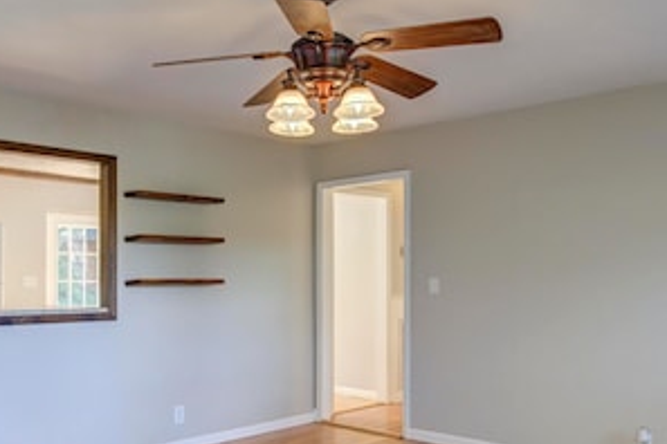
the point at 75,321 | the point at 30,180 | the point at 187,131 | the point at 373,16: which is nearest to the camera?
the point at 373,16

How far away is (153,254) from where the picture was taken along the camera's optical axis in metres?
5.09

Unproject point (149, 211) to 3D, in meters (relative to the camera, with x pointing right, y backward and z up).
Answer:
(-1.35, -5.09, 0.07)

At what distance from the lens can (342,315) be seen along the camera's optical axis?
788 centimetres

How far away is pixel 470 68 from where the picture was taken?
4.22 meters

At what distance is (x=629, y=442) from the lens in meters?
4.77

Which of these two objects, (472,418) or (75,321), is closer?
(75,321)

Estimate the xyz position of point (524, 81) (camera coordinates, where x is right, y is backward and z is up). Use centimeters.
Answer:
(110, -459, 82)

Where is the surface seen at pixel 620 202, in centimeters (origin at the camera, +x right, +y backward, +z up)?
(177, -490, 10)

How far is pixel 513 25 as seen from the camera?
355cm

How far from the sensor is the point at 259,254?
592cm

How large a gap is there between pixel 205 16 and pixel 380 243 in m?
4.88

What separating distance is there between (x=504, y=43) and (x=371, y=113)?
1125mm

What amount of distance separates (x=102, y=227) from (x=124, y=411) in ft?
4.26

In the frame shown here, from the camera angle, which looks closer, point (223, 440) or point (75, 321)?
point (75, 321)

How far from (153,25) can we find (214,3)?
395 millimetres

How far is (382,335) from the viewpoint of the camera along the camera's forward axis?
24.7 feet

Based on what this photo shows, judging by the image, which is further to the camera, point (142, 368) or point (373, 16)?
point (142, 368)

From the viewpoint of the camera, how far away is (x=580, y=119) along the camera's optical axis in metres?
5.08

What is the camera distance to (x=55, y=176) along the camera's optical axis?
708 cm

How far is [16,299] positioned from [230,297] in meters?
2.65

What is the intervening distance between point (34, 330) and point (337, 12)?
2.70 meters

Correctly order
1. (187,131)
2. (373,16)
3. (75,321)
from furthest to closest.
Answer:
(187,131), (75,321), (373,16)
